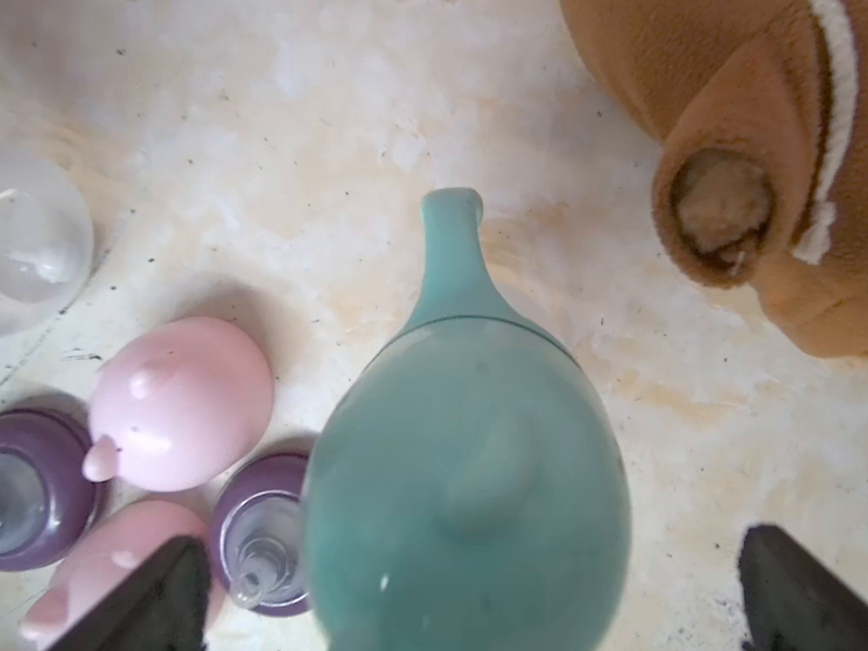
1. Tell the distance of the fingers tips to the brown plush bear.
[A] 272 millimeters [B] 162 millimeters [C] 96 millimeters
B
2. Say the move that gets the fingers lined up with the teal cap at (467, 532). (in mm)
left: 1 millimeter / up: 8 millimeters
